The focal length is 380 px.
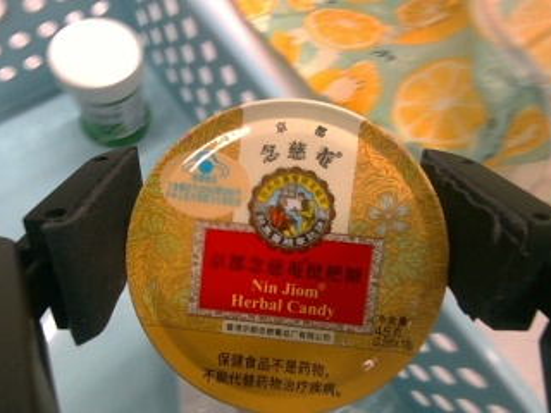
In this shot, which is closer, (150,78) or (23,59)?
(23,59)

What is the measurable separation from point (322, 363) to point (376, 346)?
11 mm

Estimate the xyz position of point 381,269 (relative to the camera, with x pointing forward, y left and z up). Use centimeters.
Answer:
(7.4, -2.0, -1.2)

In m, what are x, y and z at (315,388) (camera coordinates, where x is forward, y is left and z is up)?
(0.076, -0.008, -0.037)

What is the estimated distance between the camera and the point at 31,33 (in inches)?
7.19

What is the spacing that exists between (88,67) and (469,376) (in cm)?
19.8

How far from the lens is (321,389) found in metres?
0.076

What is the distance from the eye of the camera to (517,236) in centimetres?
6.7

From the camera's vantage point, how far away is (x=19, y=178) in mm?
192

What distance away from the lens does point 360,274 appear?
2.91 inches

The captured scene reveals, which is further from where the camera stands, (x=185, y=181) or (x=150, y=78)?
(x=150, y=78)

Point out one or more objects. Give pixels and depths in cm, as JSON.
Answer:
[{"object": "round yellow candy tin", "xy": [286, 258], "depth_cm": 7.3}, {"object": "white cap", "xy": [99, 78], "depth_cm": 16.1}]

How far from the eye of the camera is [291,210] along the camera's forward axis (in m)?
0.072

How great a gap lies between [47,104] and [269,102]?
194 millimetres

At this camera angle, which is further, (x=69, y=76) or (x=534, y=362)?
(x=534, y=362)

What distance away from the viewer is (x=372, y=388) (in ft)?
0.248

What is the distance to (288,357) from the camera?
2.95 inches
